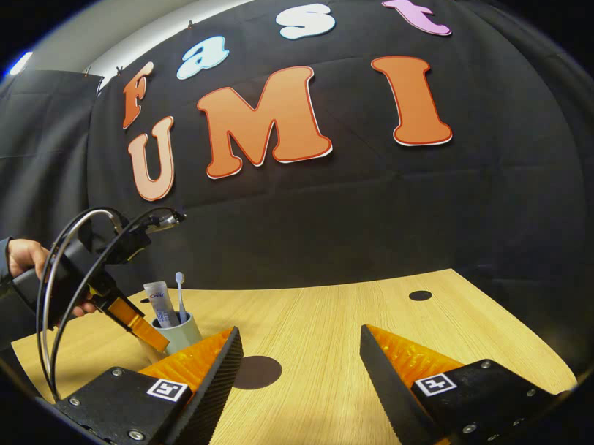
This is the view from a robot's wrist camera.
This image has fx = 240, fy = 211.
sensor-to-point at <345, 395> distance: 8.6in
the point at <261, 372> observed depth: 12.0in
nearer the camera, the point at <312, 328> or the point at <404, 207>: the point at <312, 328>
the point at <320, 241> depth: 24.2in
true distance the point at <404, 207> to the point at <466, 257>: 9.4in
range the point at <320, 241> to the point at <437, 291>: 13.0in
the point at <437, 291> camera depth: 17.4in
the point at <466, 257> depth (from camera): 19.7in
